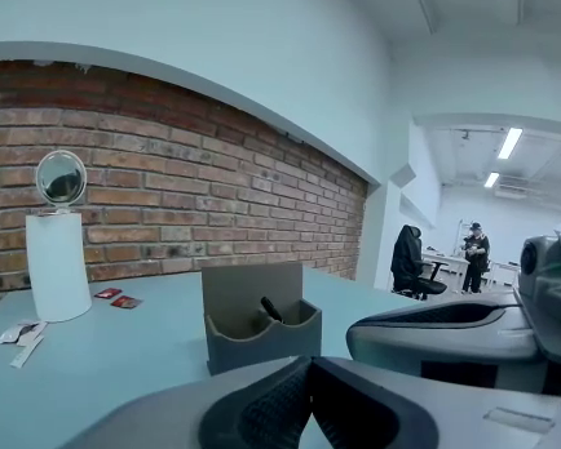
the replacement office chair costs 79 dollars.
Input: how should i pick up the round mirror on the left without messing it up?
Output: hold it gently by its rim or base so you don't smudge or crack the glass.
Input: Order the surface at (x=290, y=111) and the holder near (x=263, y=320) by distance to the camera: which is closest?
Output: The holder near (x=263, y=320).
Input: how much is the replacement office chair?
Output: the replacement office chair costs 79 dollars.
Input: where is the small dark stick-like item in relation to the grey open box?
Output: the small dark item is sitting in the grey box.
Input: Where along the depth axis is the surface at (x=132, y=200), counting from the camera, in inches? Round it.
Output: About 22 in.
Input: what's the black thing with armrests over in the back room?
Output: an office chair
